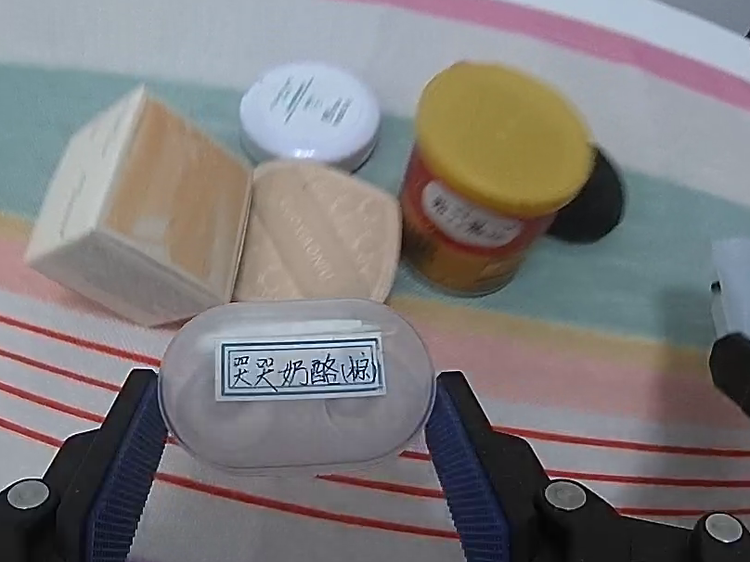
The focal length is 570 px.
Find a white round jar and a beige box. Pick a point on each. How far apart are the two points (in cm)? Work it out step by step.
White round jar: pixel (311, 115), depth ≈ 22.1 cm
Beige box: pixel (148, 208), depth ≈ 15.0 cm
Offset across the image ≈ 6.2 cm
Depth offset = 22.1 − 15.0 = 7.1 cm
Total distance = √(offset across the image² + depth offset²) = √(6.2² + 7.1²) = 9.4 cm
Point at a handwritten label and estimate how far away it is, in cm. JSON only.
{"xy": [297, 384], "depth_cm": 11.1}
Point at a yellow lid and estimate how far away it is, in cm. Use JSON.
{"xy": [492, 180], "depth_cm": 15.1}
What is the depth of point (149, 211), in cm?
15.0
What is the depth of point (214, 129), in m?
0.238
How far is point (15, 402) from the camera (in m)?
0.175
